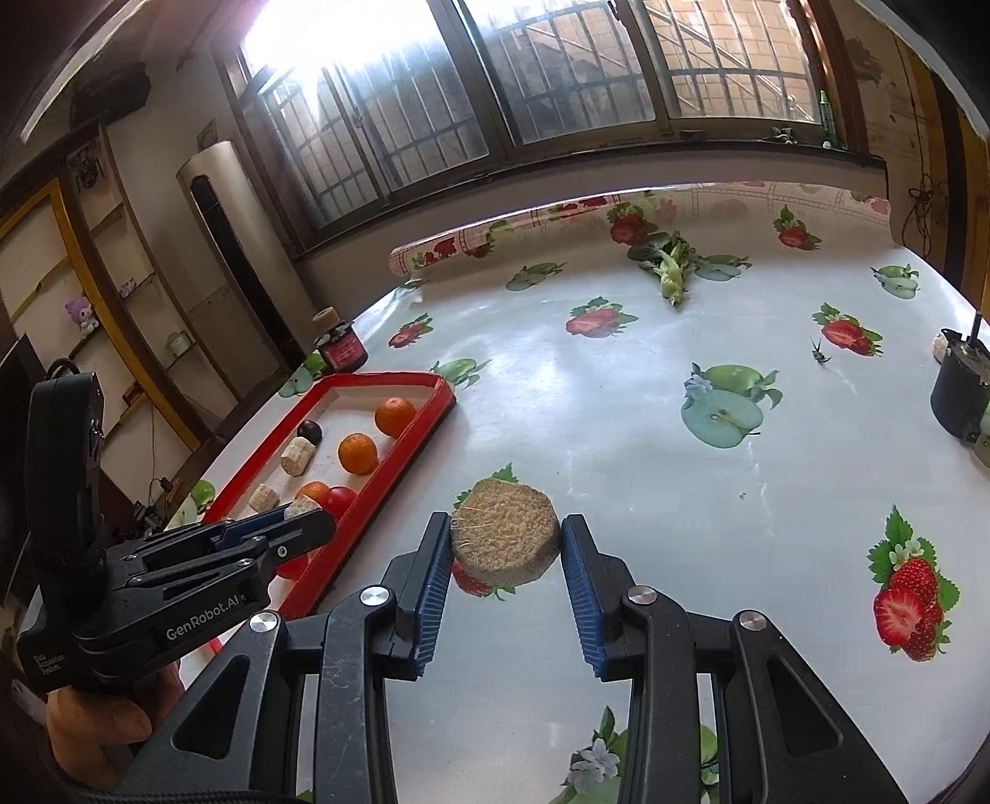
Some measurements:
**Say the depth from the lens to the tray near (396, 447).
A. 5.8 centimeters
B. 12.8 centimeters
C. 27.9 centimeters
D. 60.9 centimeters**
C.

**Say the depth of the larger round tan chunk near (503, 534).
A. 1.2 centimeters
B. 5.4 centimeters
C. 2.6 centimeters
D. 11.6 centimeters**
D.

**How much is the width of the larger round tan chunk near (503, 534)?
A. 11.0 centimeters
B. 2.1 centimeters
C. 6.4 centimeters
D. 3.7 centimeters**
D.

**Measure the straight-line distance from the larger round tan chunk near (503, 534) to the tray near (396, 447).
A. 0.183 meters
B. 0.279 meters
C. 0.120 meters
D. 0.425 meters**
A.

